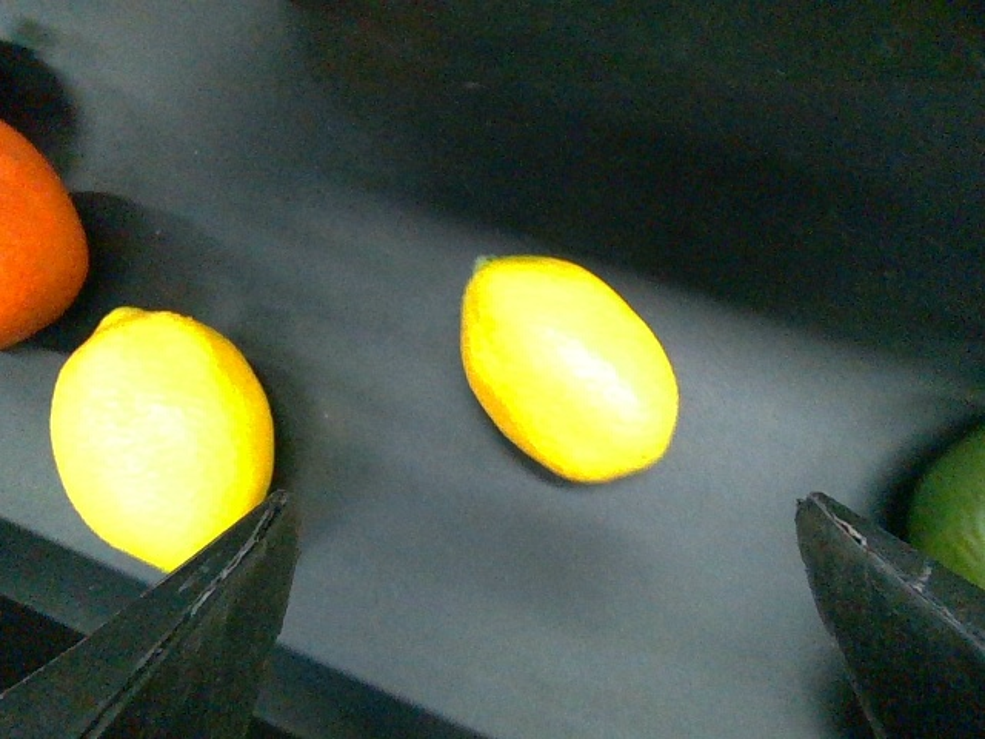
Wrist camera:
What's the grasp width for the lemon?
Approximately 0.060m.
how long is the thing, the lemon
Somewhere around 0.085m.
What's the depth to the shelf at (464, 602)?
Around 0.231m.
